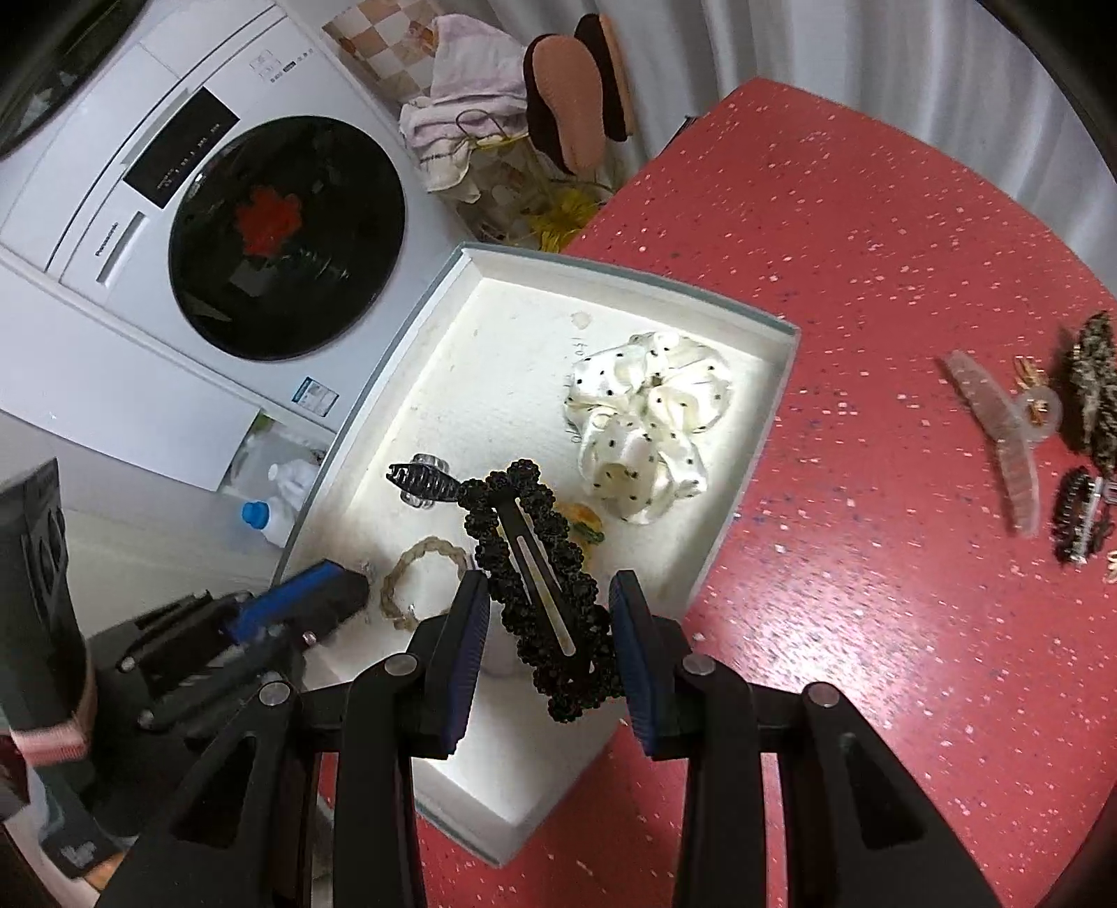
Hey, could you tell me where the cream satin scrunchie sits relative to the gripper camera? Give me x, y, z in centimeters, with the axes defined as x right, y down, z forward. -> [3.8, -3.2, 17.7]
